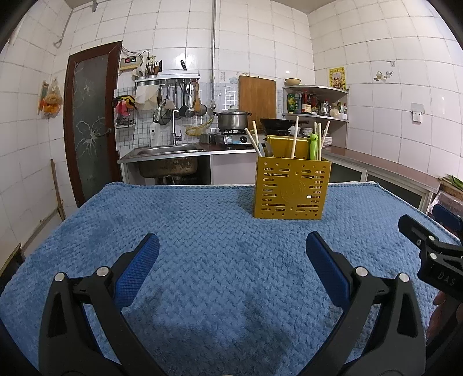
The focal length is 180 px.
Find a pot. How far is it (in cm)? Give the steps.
Location: (233, 120)
Edge pixels: (217, 121), (247, 118)
Size in the image = √((247 - 217)² + (121 - 118)²) = 30 px
Real size ≈ 24.2 cm
Distance from the camera = focal length × real size / size in the image = 180 × 24.2 / 30 = 145.2 cm
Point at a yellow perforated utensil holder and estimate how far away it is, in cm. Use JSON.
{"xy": [291, 188], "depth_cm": 34.2}
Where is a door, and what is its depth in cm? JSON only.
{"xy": [91, 121], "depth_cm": 126.4}
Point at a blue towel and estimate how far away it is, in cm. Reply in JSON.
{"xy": [202, 231], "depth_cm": 31.9}
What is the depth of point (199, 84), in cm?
149.2
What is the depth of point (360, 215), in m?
0.358
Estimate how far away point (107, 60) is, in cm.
109.9
